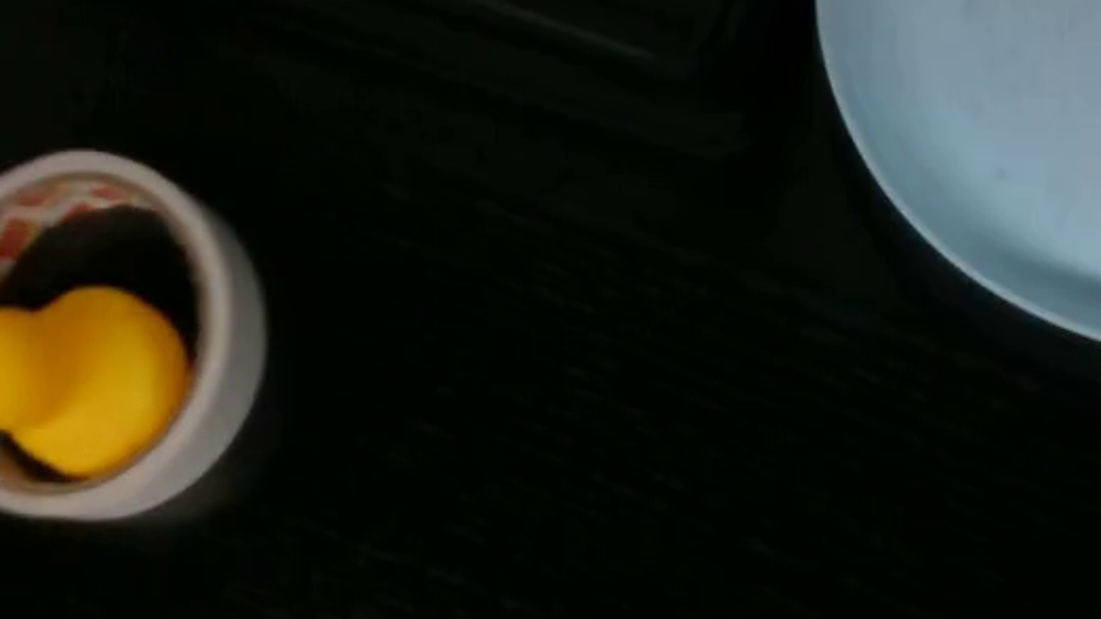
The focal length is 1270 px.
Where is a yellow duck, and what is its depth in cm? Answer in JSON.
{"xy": [95, 369], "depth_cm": 32.1}
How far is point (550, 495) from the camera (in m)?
0.322
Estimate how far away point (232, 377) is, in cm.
33.0
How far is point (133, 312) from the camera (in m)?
0.330
